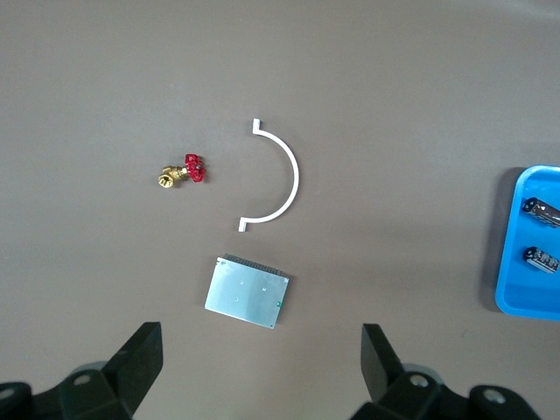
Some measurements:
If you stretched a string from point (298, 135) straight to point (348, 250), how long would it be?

about 227 mm

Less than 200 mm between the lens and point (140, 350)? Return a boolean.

true

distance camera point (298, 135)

about 600 mm

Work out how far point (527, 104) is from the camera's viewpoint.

about 577 mm

